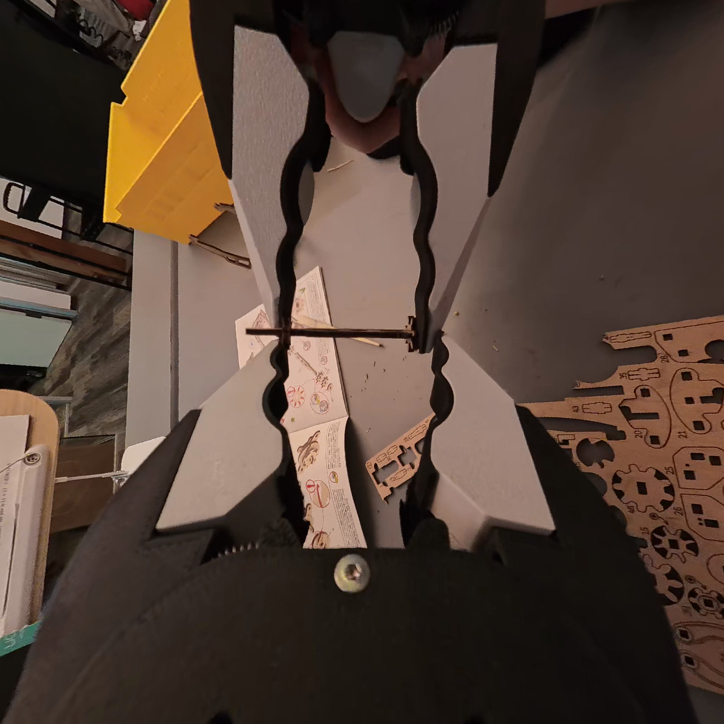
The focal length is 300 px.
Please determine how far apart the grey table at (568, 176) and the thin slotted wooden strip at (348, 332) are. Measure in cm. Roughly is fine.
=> 18cm.
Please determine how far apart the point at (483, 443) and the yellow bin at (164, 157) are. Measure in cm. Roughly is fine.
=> 43cm.
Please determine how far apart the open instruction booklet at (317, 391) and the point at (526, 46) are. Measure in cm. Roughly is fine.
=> 25cm.
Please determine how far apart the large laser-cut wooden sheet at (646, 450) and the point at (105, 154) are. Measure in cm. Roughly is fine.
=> 114cm.
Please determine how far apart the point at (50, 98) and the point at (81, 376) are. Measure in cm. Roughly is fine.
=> 319cm.
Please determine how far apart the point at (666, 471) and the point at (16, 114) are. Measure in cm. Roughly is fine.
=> 121cm.
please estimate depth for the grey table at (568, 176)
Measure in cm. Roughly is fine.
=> 19cm.
